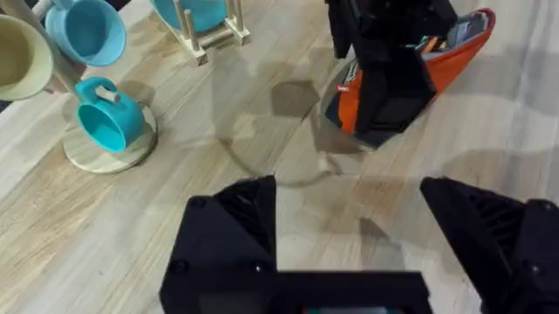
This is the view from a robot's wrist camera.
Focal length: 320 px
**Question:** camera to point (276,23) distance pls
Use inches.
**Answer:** I'd estimate 18.0 inches.

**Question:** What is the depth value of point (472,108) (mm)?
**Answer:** Roughly 406 millimetres from the viewpoint.

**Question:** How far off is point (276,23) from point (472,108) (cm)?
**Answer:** Around 28.6 centimetres.

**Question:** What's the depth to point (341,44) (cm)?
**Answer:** Looks like 29.9 centimetres.

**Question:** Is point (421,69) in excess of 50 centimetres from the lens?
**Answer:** No

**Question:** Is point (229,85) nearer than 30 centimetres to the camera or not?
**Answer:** No

